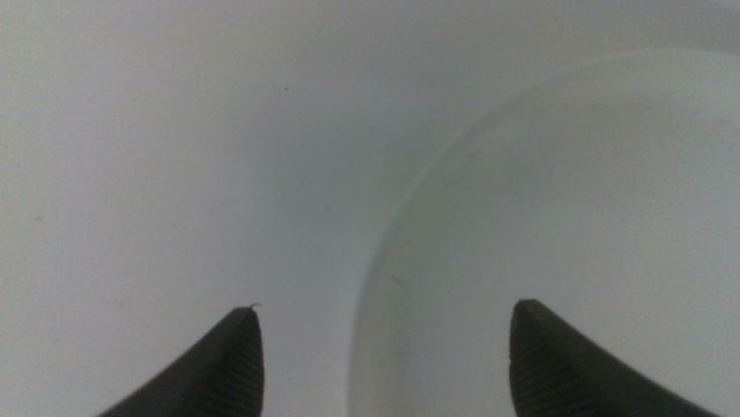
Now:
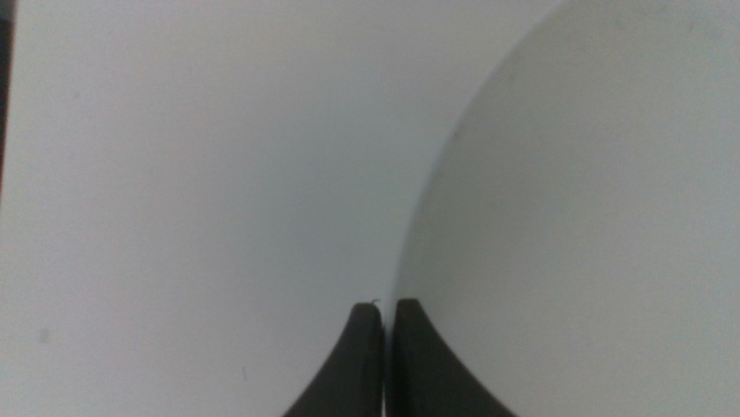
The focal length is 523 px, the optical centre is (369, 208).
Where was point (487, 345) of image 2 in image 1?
out of view
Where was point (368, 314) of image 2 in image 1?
on the gripper
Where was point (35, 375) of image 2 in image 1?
out of view
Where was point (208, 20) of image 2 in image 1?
[218, 114]
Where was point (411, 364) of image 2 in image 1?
on the gripper
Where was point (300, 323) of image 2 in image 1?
out of view
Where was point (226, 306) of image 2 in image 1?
out of view
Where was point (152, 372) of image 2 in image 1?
out of view
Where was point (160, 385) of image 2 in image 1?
out of view
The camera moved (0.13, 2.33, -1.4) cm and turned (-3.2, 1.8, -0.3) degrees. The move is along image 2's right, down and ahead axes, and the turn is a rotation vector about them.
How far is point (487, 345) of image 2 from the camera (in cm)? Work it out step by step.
Same point in image 1: out of view, so can't triangulate
Depth ≈ 15.7 cm
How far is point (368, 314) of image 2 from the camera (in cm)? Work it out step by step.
Same point in image 1: it moves with the camera, so can't triangulate
Depth ≈ 10.9 cm
